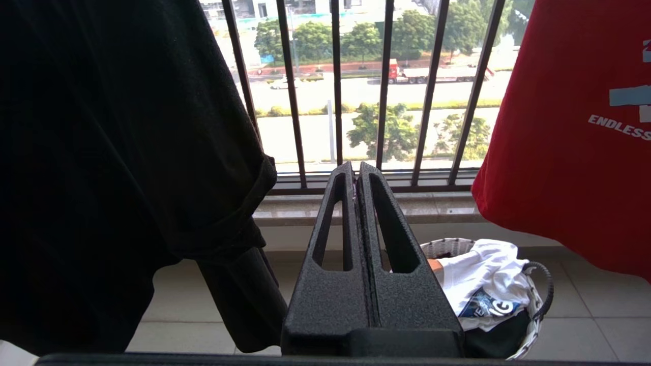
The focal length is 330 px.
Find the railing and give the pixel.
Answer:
(382, 101)

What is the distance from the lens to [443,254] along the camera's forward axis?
0.89 m
